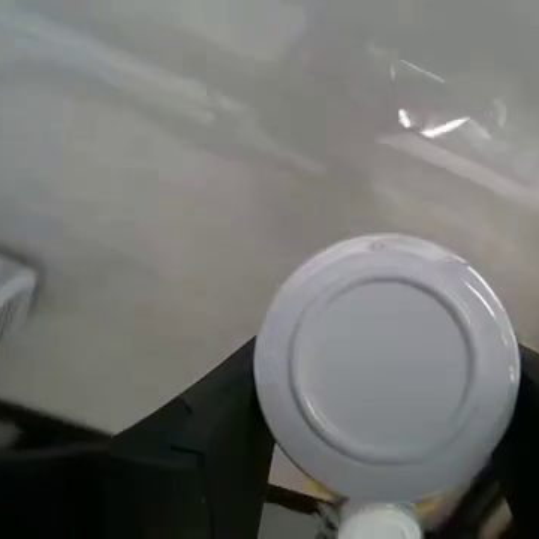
> What distance separates the white lid @ x=388, y=360 from the camera, in centimeters? Don't use digits.
eight centimetres
> Looking at the white lid @ x=388, y=360, how wide is it, in centimeters? Don't use digits.
five centimetres
